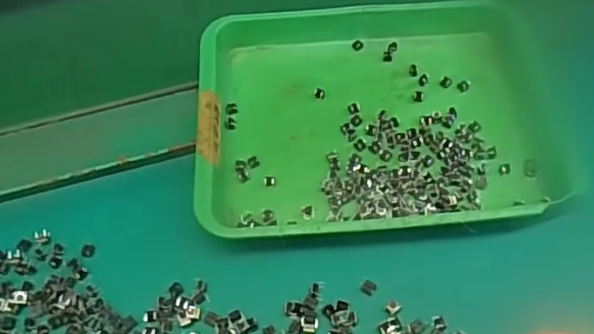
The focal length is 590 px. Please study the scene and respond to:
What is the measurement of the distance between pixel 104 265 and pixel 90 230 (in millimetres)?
27

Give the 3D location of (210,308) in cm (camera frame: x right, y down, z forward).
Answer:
(-4.6, 7.5, 31.6)

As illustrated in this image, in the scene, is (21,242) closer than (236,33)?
Yes

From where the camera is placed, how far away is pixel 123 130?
1.271 ft

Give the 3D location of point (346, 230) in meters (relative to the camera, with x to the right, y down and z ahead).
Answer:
(0.027, 0.034, 0.320)

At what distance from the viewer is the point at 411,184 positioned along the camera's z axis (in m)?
0.348

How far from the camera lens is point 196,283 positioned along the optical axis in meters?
0.323

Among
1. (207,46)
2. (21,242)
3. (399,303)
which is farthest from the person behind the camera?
(207,46)

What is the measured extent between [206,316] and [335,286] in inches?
2.73

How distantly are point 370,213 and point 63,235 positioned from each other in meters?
0.180

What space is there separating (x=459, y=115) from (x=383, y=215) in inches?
3.44

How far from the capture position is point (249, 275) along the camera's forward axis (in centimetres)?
32.3

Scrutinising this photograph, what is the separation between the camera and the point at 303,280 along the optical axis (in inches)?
12.55

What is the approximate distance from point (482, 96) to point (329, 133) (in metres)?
0.104

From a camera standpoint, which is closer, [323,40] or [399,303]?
[399,303]

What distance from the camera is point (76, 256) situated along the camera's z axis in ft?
1.117

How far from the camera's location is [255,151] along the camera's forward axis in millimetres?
370

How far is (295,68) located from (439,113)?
102 millimetres

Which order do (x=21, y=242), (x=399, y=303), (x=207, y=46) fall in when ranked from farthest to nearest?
(x=207, y=46) → (x=21, y=242) → (x=399, y=303)

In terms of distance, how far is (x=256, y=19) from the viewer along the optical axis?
1.345 feet

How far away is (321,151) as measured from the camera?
0.368 m

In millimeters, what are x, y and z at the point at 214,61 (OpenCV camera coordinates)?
(-54, -69, 387)
